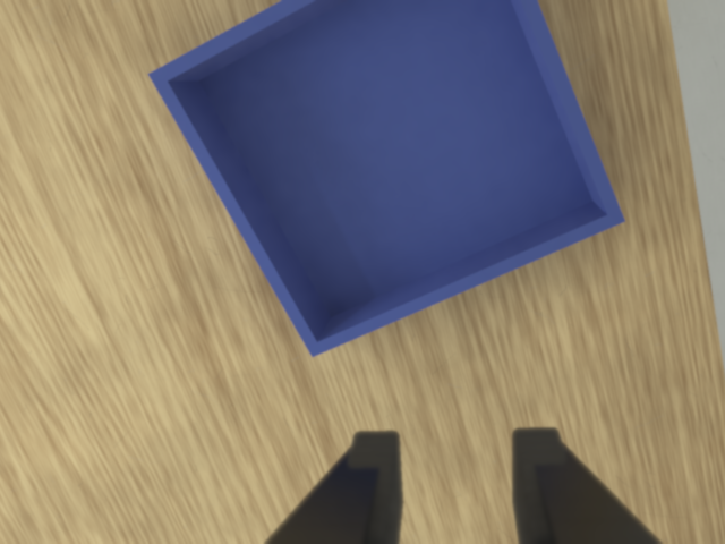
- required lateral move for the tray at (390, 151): left
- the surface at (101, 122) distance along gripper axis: 267 mm
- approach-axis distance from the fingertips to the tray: 260 mm
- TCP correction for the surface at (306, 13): left: 73 mm, up: 97 mm
